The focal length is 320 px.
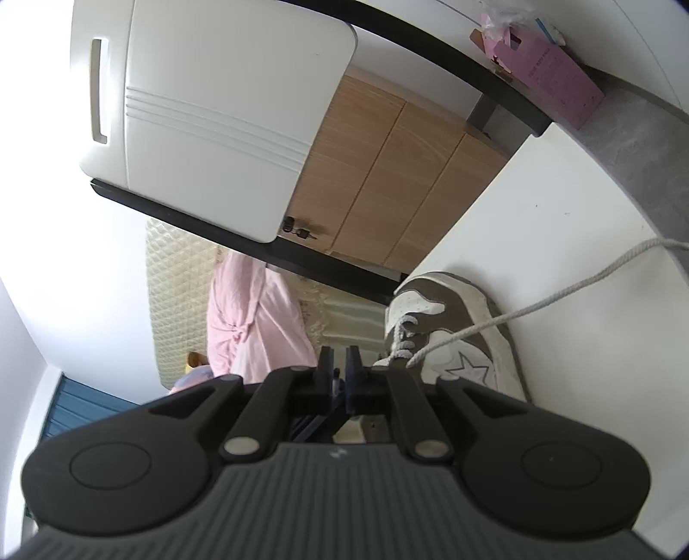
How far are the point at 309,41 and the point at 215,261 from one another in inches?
41.90

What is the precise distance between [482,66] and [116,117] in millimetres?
393

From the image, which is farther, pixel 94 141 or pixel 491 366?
pixel 94 141

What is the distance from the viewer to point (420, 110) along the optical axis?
54.7cm

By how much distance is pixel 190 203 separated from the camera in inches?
15.05

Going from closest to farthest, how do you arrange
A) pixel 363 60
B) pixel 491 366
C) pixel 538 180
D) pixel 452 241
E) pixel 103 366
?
pixel 491 366
pixel 538 180
pixel 452 241
pixel 363 60
pixel 103 366

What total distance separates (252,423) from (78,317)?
235.6 centimetres

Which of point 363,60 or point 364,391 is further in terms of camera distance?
point 363,60

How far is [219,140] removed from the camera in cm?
30.5

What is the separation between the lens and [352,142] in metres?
0.598

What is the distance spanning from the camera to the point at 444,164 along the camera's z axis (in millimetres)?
625

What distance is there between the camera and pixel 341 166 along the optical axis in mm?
634

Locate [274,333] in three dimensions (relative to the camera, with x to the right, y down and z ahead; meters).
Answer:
(-0.134, 0.123, 0.701)

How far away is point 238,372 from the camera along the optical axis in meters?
0.659

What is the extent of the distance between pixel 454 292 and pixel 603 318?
0.124 metres

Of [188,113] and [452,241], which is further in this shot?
[452,241]

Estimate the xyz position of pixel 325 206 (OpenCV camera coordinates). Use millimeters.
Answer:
(-21, -159, 700)

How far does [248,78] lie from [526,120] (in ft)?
0.845

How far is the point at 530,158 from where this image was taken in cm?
24.3

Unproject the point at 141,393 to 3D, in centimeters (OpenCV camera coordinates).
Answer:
(-170.9, 101.3, 233.3)

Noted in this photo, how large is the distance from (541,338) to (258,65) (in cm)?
32.2

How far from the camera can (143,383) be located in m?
2.191

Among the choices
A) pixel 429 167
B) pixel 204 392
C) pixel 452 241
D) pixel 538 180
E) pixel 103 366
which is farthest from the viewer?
pixel 103 366
